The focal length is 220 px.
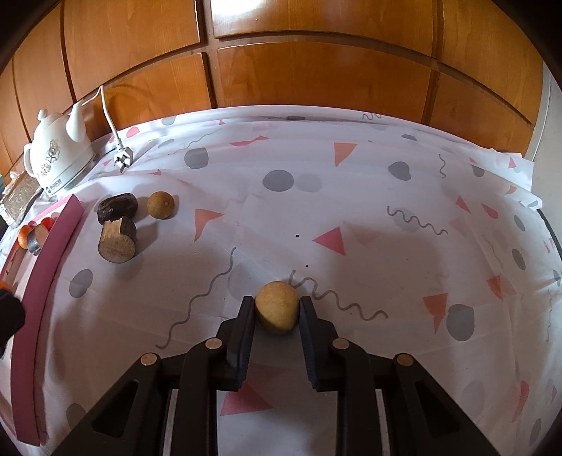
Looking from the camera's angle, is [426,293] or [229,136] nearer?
[426,293]

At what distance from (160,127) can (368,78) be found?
36.5 centimetres

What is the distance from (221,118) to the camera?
304 mm

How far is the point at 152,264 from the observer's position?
14.7 cm

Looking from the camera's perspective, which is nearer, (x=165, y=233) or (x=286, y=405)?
(x=286, y=405)

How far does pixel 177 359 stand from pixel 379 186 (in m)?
0.22

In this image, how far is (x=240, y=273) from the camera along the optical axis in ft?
0.47

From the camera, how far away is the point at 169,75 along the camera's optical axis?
261mm

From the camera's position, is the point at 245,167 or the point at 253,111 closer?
the point at 245,167

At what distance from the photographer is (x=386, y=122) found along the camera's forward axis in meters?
0.28

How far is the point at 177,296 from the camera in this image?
130 millimetres

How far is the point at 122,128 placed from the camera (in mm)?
333

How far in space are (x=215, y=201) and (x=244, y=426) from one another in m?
0.17

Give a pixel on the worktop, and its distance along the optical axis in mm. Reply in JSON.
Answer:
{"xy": [351, 195], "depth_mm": 189}

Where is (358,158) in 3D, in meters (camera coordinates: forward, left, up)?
(0.205, -0.088, 0.092)

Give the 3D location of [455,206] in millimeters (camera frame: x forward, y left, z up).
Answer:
(177, -200, 42)

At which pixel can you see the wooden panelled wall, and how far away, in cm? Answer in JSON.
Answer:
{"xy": [315, 62], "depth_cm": 24.3}

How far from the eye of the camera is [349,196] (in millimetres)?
189

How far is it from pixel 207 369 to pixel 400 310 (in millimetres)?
117
